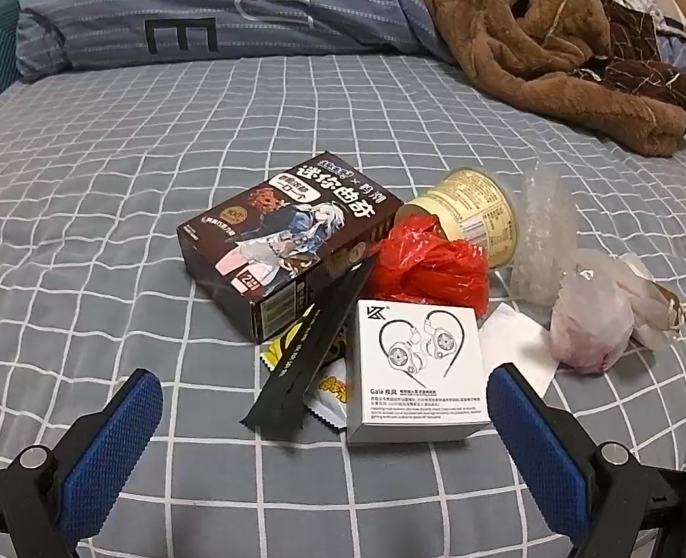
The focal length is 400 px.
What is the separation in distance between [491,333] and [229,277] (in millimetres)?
181

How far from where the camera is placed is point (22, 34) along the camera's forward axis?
59.3 centimetres

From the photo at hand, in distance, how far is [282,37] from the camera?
704 millimetres

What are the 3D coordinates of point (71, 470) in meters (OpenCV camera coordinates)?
(-0.055, 0.040, 0.062)

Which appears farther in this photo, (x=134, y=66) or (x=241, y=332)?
(x=134, y=66)

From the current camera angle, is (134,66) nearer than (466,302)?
No

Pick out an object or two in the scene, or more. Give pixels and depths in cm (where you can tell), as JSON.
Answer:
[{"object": "grey checked bedsheet", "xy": [77, 252], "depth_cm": 30.4}, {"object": "long black foil wrapper", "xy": [310, 355], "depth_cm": 21.3}, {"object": "yellow snack packet", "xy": [277, 351]}, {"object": "dark printed biscuit carton", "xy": [290, 239], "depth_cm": 26.6}, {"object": "white cardboard earphone box", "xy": [418, 371], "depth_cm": 20.1}, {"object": "crumpled red plastic bag", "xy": [428, 268], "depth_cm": 23.4}]

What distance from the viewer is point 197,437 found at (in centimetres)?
20.6

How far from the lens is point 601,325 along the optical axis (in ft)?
0.696

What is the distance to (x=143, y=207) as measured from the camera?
35.4 centimetres

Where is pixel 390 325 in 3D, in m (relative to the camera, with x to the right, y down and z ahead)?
(0.025, 0.025, 0.214)

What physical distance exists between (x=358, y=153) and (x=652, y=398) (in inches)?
15.34

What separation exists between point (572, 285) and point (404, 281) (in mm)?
103

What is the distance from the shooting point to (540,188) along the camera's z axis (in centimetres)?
32.5

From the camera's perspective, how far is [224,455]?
0.202 meters

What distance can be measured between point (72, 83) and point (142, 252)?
667 millimetres

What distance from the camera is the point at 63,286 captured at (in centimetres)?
27.4

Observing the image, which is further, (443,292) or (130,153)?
(130,153)
